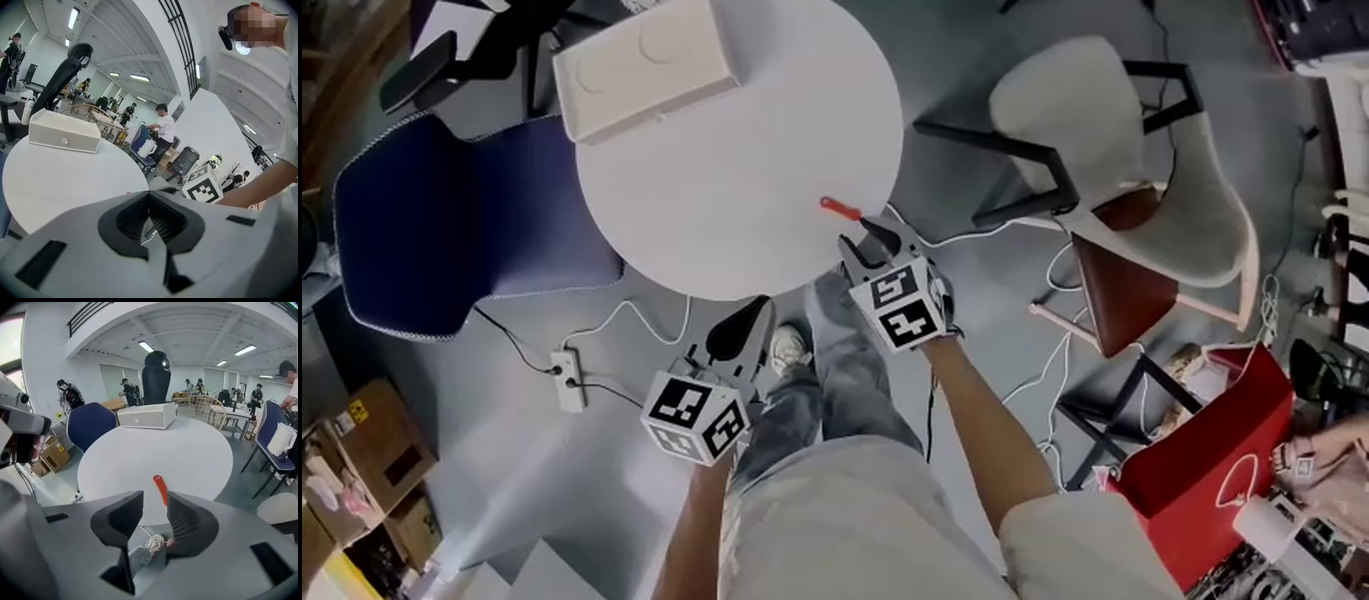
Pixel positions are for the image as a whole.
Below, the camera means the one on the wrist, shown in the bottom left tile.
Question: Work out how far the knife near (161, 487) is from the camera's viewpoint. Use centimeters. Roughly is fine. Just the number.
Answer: 14

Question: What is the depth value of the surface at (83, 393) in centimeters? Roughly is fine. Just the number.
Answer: 211

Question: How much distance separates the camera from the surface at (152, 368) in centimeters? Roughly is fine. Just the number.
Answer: 54

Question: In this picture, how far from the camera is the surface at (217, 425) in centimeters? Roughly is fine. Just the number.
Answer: 130

